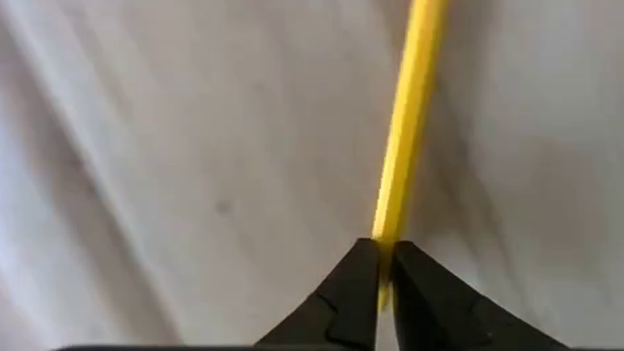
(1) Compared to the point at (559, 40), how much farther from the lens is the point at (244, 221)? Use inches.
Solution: 0.9 inches
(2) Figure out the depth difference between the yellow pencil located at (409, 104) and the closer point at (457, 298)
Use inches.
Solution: 1.2 inches
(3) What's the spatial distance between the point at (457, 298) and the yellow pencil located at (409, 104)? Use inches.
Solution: 1.9 inches
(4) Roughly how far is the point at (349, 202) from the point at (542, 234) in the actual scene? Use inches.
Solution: 2.0 inches
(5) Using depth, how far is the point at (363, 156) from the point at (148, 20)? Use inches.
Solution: 2.5 inches
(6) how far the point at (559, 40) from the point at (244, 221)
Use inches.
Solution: 3.6 inches
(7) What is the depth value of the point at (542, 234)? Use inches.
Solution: 4.2 inches
